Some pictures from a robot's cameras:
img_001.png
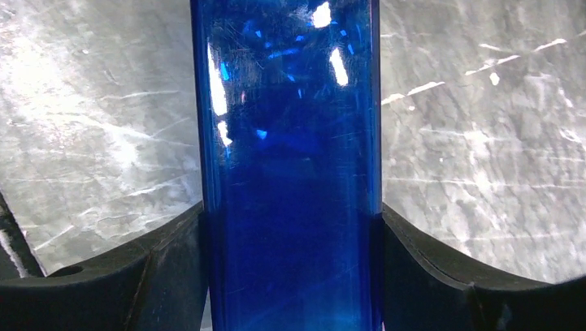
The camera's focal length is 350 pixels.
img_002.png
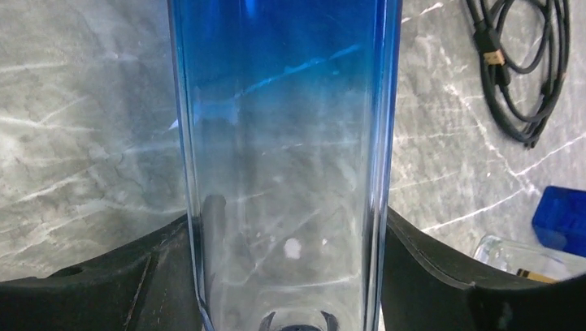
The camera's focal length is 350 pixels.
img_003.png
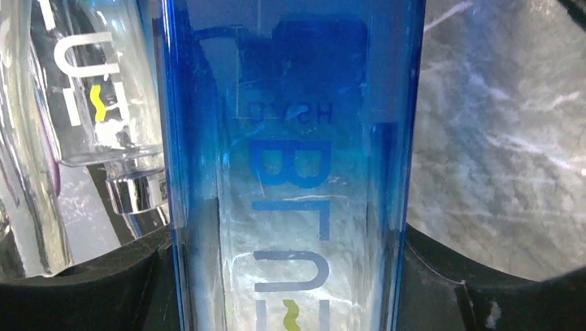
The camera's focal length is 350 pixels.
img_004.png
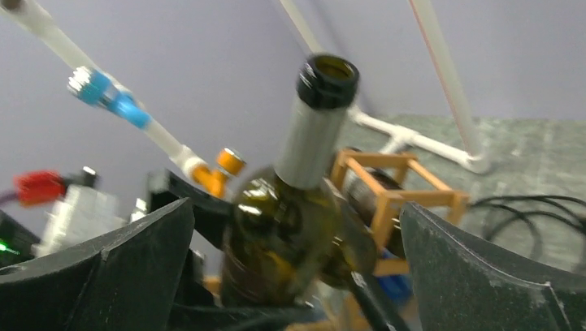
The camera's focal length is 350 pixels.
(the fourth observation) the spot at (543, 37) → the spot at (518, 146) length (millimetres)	188
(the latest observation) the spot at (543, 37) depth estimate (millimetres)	532
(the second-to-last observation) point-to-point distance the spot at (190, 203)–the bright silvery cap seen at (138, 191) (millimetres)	138
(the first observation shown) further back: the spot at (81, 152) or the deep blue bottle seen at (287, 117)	spot at (81, 152)
